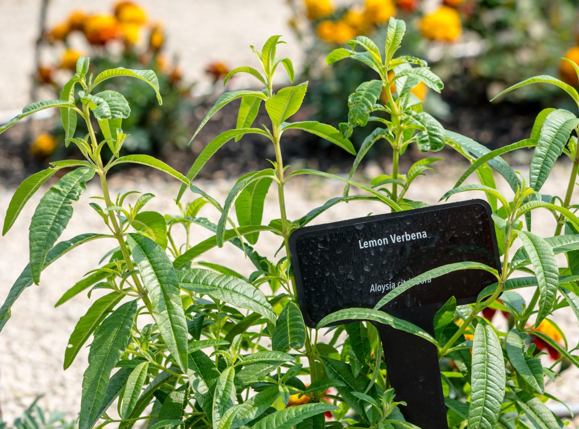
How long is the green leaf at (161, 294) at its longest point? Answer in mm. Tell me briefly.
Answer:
Approximately 67 mm.
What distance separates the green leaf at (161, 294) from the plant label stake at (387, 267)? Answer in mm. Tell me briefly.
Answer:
127 mm
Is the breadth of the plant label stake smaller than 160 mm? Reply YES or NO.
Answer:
YES
